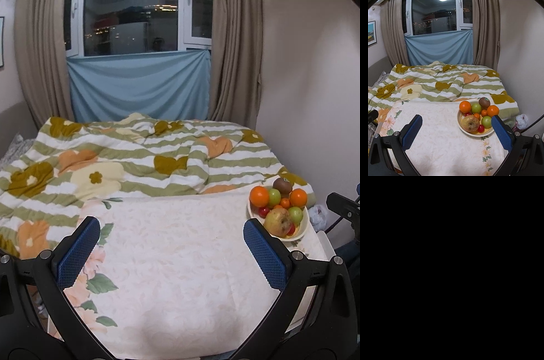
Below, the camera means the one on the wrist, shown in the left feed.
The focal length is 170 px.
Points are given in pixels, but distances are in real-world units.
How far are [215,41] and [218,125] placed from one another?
71.2 cm

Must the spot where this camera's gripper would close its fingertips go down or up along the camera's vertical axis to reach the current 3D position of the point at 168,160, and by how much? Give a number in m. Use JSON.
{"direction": "up", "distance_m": 0.124}

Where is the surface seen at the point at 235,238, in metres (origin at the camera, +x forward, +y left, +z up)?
(0.379, -0.135, -0.141)

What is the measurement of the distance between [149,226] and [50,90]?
4.659 ft

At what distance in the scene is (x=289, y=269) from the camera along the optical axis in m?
0.060

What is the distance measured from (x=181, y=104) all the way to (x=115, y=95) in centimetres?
61.6

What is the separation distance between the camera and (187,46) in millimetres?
1138

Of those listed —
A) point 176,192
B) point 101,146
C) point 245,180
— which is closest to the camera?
point 176,192

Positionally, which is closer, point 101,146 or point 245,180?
point 245,180

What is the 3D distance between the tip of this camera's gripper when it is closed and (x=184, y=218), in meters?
0.299

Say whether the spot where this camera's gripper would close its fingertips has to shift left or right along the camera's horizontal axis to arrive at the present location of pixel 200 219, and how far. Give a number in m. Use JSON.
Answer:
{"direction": "right", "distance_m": 0.058}

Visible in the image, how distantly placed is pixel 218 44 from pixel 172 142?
893 mm

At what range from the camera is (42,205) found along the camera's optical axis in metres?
0.621

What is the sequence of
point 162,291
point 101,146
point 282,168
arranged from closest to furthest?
point 162,291 < point 282,168 < point 101,146

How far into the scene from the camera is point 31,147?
0.770m

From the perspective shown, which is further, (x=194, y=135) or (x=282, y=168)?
(x=194, y=135)

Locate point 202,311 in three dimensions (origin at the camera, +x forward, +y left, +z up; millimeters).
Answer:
(250, -45, -250)

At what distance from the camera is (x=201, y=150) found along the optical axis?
91.1 centimetres

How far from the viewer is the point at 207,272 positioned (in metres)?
0.315

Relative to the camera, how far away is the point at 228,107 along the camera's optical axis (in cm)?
139.1

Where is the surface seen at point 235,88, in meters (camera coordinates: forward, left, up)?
(1.298, -0.503, 0.801)

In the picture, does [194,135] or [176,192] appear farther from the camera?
[194,135]

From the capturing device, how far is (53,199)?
66.0 centimetres

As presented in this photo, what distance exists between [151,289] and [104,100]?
1551mm

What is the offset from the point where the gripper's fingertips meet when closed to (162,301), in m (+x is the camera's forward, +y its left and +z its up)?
(0.133, 0.025, -0.207)

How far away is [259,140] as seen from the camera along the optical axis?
113.1 cm

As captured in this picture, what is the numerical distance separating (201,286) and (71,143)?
3.239 feet
